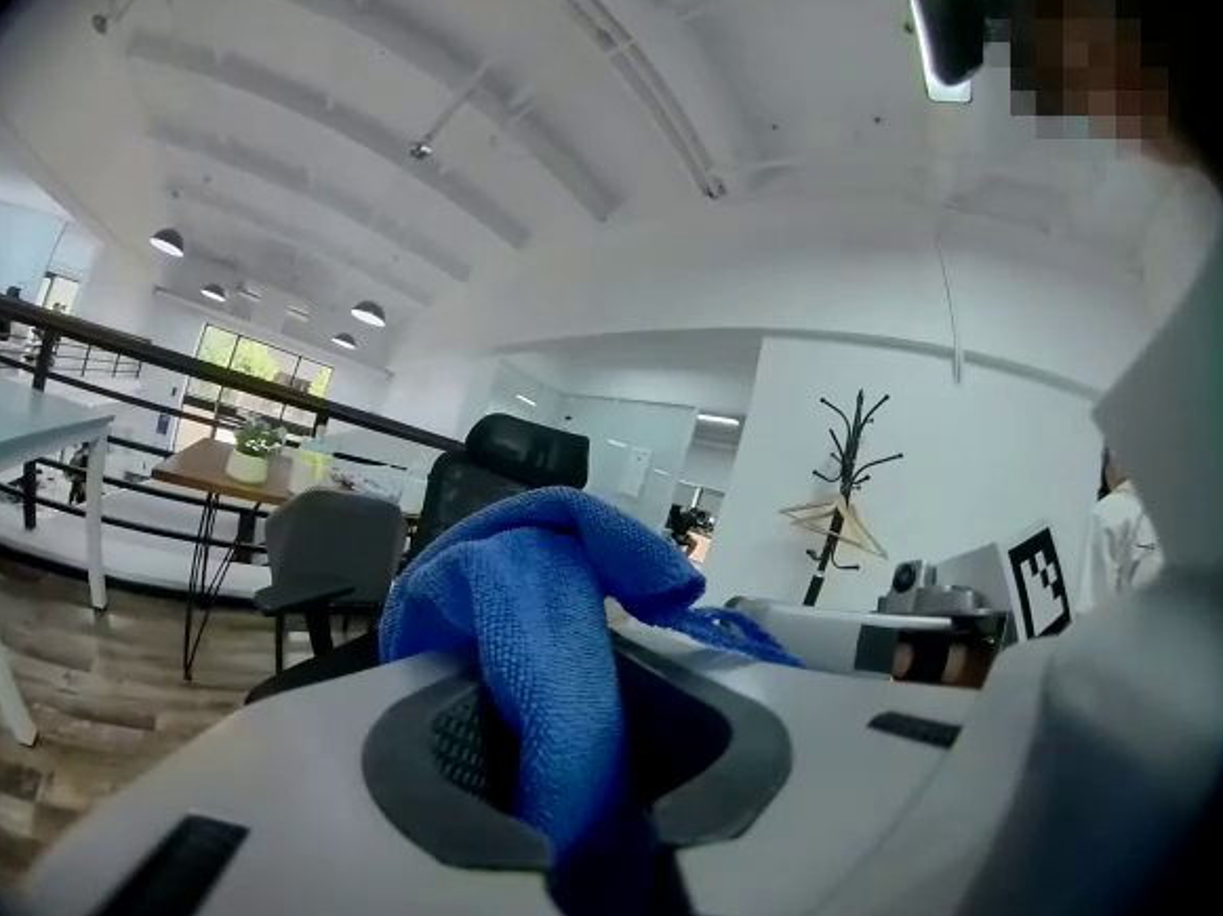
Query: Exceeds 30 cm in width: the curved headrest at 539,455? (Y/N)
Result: N.
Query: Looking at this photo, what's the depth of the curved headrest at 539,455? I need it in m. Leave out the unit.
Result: 0.86
